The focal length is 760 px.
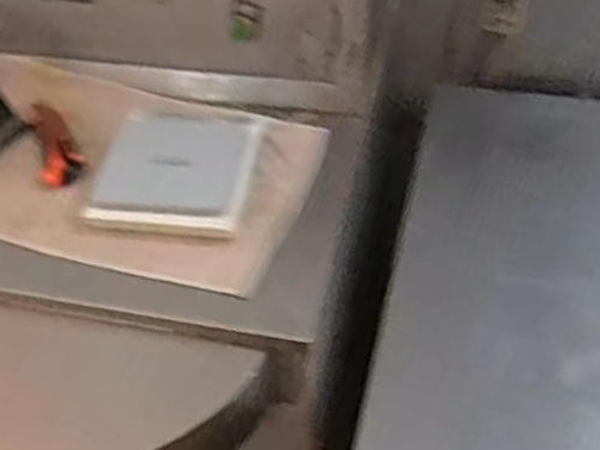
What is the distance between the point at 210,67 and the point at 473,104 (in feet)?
1.504

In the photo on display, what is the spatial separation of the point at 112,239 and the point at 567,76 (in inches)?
28.75

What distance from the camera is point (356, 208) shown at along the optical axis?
2.760ft

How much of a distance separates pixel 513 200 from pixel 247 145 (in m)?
0.401

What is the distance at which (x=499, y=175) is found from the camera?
106.9cm

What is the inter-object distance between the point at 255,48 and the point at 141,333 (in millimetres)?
351

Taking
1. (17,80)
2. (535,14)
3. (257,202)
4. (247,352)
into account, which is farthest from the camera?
(535,14)

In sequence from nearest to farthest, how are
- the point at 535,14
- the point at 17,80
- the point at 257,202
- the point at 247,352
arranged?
the point at 247,352 → the point at 257,202 → the point at 17,80 → the point at 535,14

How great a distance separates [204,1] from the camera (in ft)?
2.725

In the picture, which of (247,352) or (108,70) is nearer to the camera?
(247,352)

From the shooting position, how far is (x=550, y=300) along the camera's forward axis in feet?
2.807

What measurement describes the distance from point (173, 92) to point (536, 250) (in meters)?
0.466

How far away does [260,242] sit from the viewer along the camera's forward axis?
726mm

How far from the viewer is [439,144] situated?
112.5 cm

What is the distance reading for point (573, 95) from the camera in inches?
44.73

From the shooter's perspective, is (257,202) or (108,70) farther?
(108,70)

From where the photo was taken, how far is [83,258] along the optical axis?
72.6cm

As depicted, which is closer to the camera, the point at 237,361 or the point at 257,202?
the point at 237,361

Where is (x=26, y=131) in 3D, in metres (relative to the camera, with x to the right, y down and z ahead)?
(-0.304, -0.104, 0.840)

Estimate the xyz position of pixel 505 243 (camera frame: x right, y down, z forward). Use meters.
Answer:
(0.247, 0.022, 0.932)

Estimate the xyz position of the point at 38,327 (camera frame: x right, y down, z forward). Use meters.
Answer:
(-0.246, 0.097, 0.709)

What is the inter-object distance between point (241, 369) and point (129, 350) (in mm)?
112

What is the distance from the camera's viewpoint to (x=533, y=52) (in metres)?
1.112
